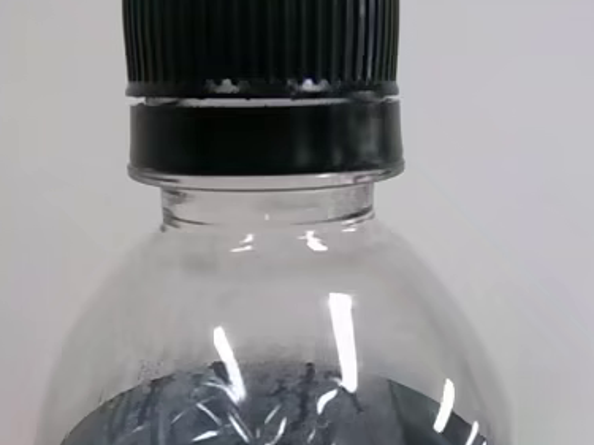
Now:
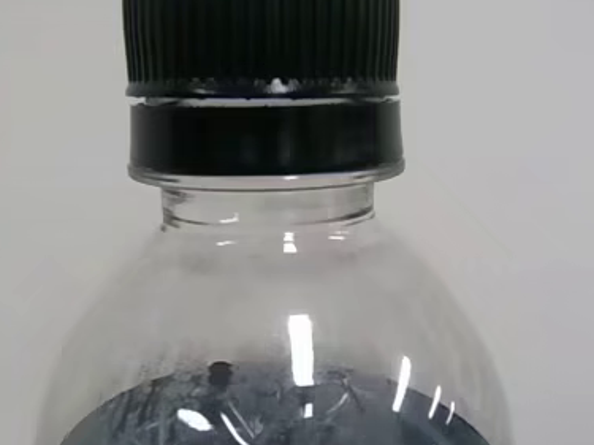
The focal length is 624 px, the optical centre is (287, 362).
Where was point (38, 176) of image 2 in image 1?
[24, 156]
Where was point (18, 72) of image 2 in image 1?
[30, 95]
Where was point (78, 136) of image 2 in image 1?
[55, 141]
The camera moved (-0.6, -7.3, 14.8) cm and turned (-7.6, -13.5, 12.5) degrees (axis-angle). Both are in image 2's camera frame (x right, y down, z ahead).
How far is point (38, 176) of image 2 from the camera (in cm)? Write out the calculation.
Match in image 1: (24, 156)
Lens distortion: small
Corrected for the turn = (24, 156) rotated by (7.6, 13.5, -12.5) degrees = (130, 126)
Shift in x = 130 − 38 = 92 px
Pixels from centre = 130 − 287 = -157 px
Depth = (focal length × move right − pixels from centre × move ahead) / shift = (624 × (-0.6) − (-157) × 14.8) / 92 = (-374.4 − (-2323.6)) / 92 = 1949.2 / 92 = 21.2 cm
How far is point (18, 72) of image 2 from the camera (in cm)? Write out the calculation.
Match in image 1: (30, 95)
Lens distortion: small
Corrected for the turn = (30, 95) rotated by (7.6, 13.5, -12.5) degrees = (120, 64)
Shift in x = 120 − 18 = 102 px
Pixels from centre = 120 − 287 = -167 px
Depth = (focal length × move right − pixels from centre × move ahead) / shift = (624 × (-0.6) − (-167) × 14.8) / 102 = (-374.4 − (-2471.6)) / 102 = 2097.2 / 102 = 20.6 cm
